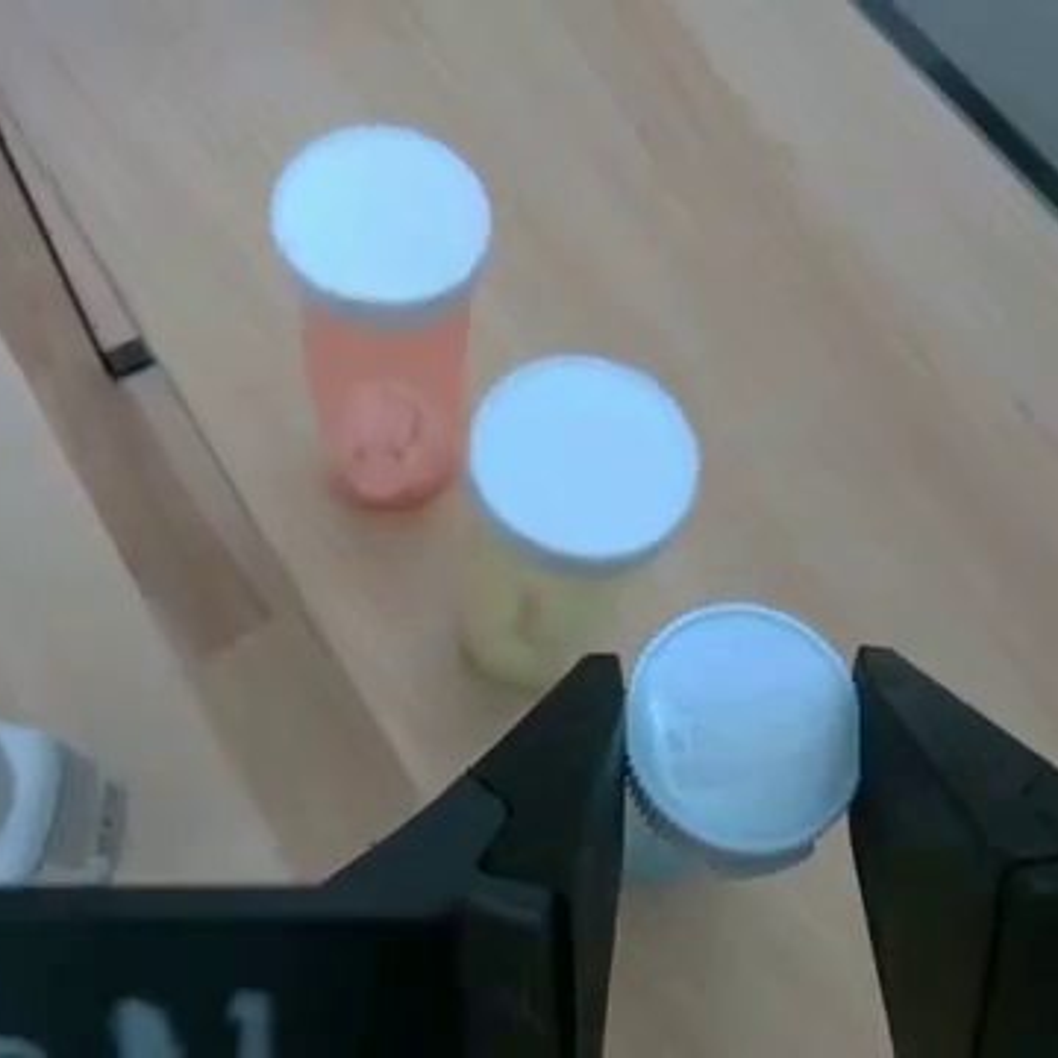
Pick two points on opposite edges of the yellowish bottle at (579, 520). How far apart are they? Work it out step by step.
Actual size ≈ 2.3 cm
Edge pixels: (481, 517), (680, 525)
Size in pixels = √((680 - 481)² + (525 - 517)²) = 199 px
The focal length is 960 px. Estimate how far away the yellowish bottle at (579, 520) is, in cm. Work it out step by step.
Distance from the camera = focal length × actual size / size in pixels = 960 × 2.3 / 199 = 11.1 cm
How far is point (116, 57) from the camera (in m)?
0.198
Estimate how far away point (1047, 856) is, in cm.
6.3
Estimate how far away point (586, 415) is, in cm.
11.3
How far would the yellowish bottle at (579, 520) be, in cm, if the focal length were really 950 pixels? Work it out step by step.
Distance from the camera = focal length × actual size / size in pixels = 950 × 2.3 / 199 = 11.0 cm
